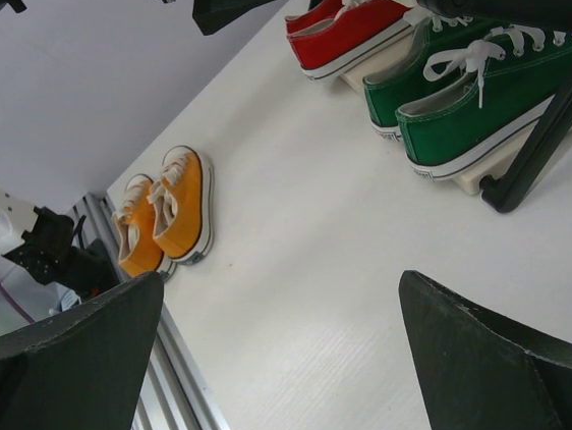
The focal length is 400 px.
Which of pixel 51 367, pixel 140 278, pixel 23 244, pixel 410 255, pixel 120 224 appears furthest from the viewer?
pixel 120 224

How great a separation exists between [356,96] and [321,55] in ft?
0.246

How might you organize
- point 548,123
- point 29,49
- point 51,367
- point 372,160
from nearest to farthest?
point 51,367 → point 548,123 → point 372,160 → point 29,49

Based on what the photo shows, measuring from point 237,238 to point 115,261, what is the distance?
26.7cm

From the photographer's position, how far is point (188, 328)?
0.494 metres

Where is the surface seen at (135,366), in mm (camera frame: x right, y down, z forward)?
(-47, 47, 122)

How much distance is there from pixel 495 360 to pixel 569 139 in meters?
0.374

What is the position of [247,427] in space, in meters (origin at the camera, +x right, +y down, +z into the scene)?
(-0.037, 0.205, 0.378)

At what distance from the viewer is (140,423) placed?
44.9 centimetres

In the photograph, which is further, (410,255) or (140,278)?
(410,255)

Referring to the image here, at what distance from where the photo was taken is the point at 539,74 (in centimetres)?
33.9

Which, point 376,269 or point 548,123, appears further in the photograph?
point 376,269

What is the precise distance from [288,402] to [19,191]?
0.752m

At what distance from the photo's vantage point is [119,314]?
11.0 centimetres

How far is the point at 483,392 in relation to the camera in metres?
0.086

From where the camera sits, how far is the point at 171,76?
0.883 m

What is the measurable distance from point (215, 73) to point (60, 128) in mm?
351

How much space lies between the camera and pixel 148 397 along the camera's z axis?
0.465m

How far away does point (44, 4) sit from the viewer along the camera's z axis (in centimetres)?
72.0

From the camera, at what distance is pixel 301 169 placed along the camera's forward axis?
0.546 metres

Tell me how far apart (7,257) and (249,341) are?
0.375 m

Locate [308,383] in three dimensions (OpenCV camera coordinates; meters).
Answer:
(0.022, 0.159, 0.370)

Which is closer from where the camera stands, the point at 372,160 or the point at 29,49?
the point at 372,160
